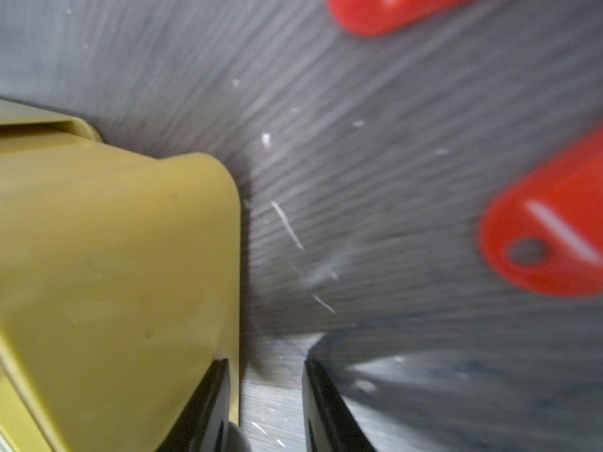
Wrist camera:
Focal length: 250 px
Operator: The yellow drawer at <98, 254> is how far from the camera? Tell me briefly.
Robot: Around 1.9 inches.
Operator: Kindly provide the distance between the yellow drawer at <98, 254> and the surface at <166, 57>. Tell me briefly.
Robot: Roughly 2.5 inches in a straight line.
Operator: Could you estimate how far the surface at <201, 127> is from the camera? Tell me briefly.
Robot: Depth: 3.2 inches.
Operator: How far is the surface at <166, 57> from where the picture was taken? Tell me briefly.
Robot: Roughly 3.0 inches from the viewpoint.
Operator: Camera-to-surface at <322, 114> range? Tell me briefly.
Robot: 2.4 inches, roughly.
Operator: What is the depth value of the surface at <236, 197>? Answer in a sentence.
Robot: The camera is 3.1 inches from the surface at <236, 197>.
